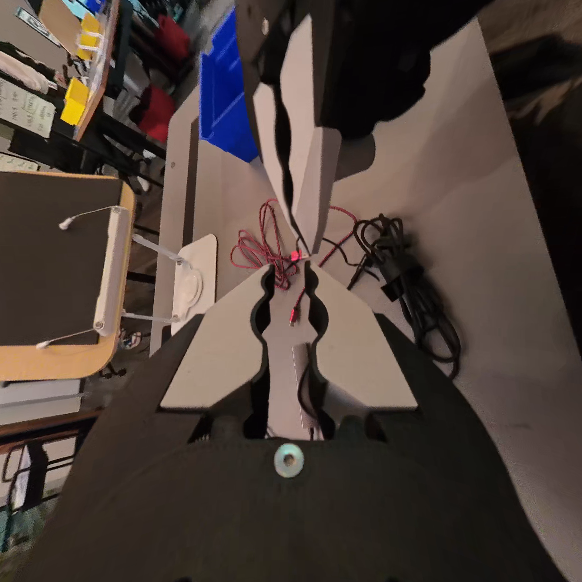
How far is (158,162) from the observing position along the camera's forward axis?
9.077 feet

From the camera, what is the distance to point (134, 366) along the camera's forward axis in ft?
7.62

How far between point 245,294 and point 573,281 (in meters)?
0.34

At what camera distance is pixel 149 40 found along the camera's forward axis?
248.4cm

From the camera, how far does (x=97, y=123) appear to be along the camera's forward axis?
201.2 centimetres

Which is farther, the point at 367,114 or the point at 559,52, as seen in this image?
the point at 559,52

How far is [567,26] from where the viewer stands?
2.507ft

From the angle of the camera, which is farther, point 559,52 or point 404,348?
point 559,52

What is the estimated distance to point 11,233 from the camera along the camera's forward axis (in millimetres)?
393

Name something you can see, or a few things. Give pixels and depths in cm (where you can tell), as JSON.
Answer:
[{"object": "white stand", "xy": [195, 277], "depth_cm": 53.3}, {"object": "red cable", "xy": [261, 252]}, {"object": "USB-C plug", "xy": [292, 316], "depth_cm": 35.0}]

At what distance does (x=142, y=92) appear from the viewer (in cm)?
256.4

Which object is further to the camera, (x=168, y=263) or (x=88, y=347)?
(x=168, y=263)

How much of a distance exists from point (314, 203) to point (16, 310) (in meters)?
0.50

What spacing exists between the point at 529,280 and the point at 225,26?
61.0 centimetres

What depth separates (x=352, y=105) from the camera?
11.7 cm

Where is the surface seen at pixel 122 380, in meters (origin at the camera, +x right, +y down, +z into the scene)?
(-1.694, 0.900, 2.452)

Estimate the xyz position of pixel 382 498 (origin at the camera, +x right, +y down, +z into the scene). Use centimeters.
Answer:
(1.7, 3.7, 4.4)

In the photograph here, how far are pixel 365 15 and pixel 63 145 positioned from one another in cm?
374.4
